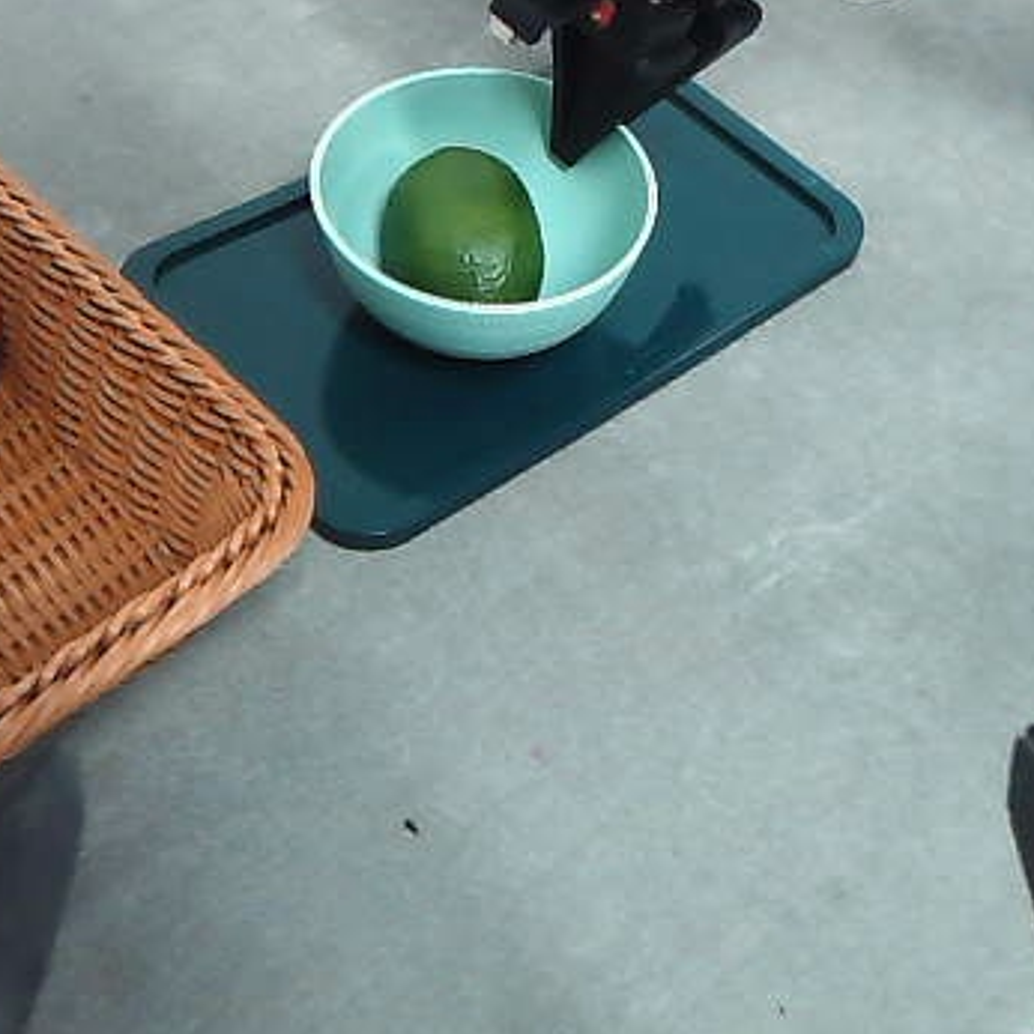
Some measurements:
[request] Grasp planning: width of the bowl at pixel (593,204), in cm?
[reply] That'd be about 12.0 centimeters.
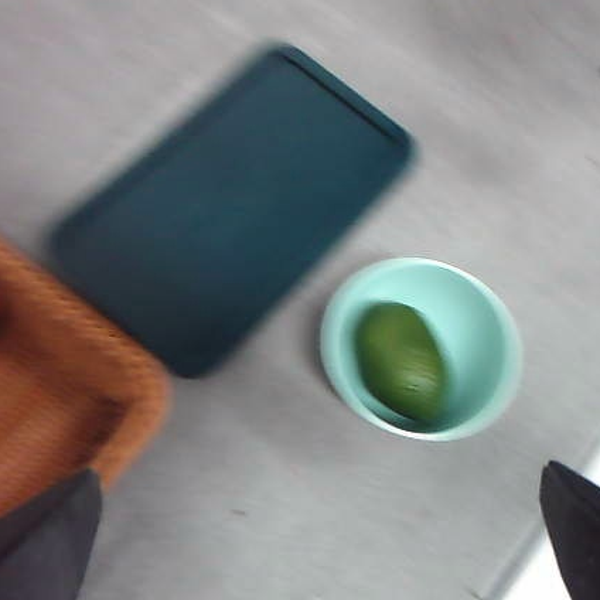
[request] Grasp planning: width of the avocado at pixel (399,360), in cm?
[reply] That'd be about 5.2 centimeters.
